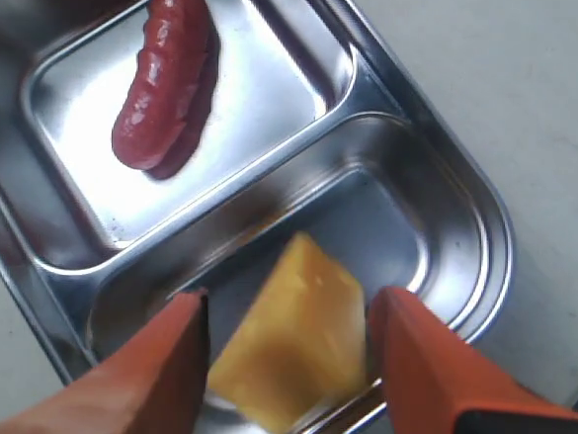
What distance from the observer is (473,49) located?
0.228 m

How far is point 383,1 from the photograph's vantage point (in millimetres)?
233

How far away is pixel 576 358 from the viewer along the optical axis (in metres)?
0.210

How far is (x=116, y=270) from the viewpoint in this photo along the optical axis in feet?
0.553

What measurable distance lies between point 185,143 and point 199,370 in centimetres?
13.5

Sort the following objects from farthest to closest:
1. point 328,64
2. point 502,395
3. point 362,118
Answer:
point 328,64 → point 362,118 → point 502,395

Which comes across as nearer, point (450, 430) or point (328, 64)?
point (450, 430)

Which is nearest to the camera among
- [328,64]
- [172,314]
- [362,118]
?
[172,314]

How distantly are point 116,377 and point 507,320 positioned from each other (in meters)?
0.182

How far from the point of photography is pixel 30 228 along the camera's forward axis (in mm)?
186

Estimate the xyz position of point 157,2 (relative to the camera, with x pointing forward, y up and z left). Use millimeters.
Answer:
(208, 92, 56)

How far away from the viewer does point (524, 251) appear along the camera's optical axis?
0.216 m

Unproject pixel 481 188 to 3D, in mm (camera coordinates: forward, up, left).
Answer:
(154, 9, -61)

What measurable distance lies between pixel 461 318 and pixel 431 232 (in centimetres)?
5.9

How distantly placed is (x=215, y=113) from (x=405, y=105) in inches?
3.72

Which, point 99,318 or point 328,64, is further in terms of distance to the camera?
point 328,64

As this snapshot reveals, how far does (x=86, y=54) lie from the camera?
0.232 metres

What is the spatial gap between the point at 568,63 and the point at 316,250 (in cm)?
15.2

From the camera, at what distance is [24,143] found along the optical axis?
0.221 m

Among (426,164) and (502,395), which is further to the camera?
(426,164)

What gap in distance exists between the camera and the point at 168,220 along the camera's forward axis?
171 millimetres

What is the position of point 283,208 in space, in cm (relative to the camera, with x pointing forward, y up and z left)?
(21.8, 0.4, 0.3)

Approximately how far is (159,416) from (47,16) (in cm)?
20.2
